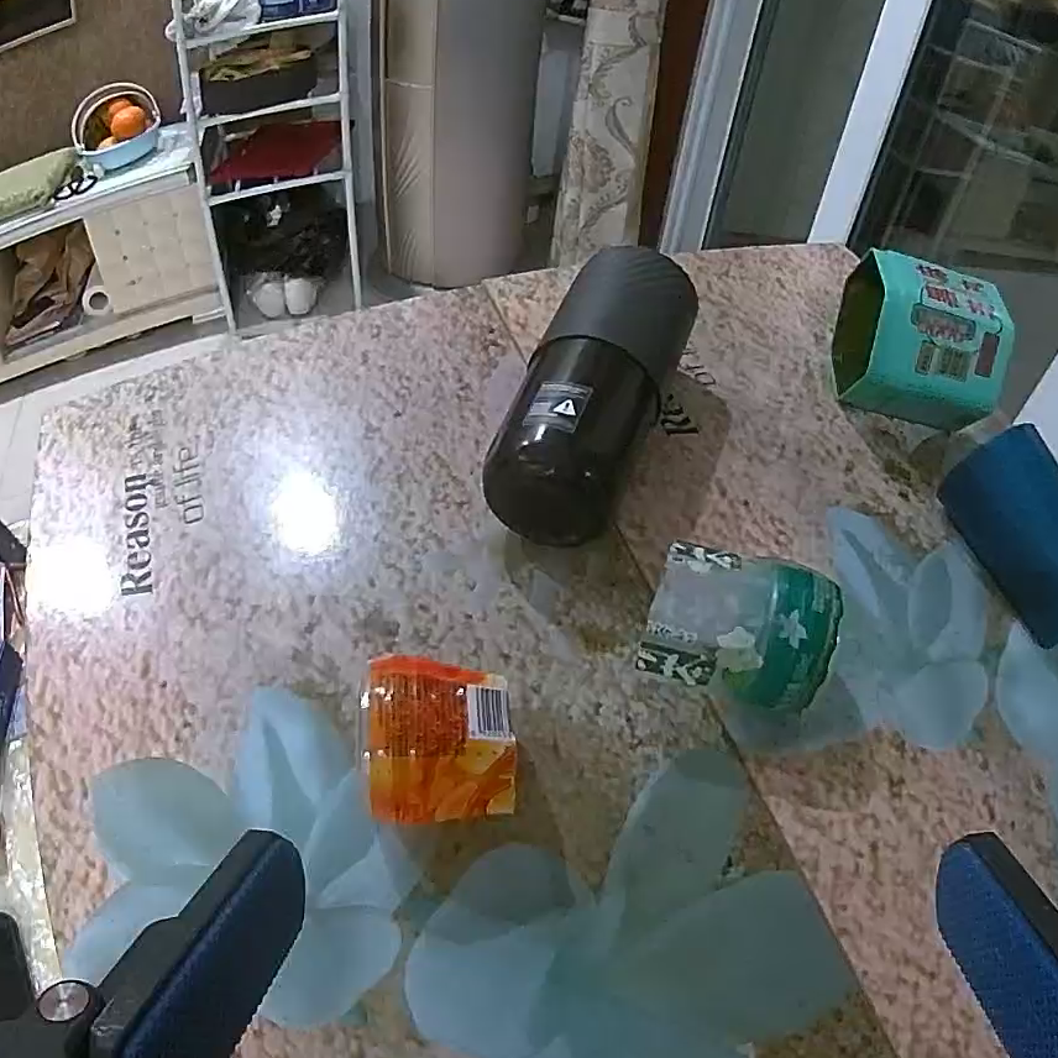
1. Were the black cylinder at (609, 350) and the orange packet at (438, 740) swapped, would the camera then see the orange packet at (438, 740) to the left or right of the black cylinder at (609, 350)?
right
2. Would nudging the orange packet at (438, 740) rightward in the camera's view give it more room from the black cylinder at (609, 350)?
no
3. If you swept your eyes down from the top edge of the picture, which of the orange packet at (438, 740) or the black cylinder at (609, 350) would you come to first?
the black cylinder
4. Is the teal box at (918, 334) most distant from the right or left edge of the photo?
left
